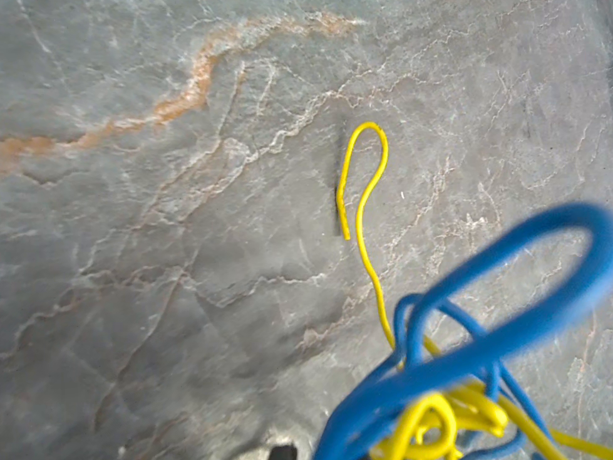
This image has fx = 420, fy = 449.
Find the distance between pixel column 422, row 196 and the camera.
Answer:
21.4 cm.
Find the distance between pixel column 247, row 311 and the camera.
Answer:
14.6 cm.
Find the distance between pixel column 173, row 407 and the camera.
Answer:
12.7 cm.
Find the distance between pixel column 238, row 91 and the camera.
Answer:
15.8 cm.
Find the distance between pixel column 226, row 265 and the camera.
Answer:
14.4 cm.
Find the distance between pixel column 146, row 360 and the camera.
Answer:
12.4 cm.
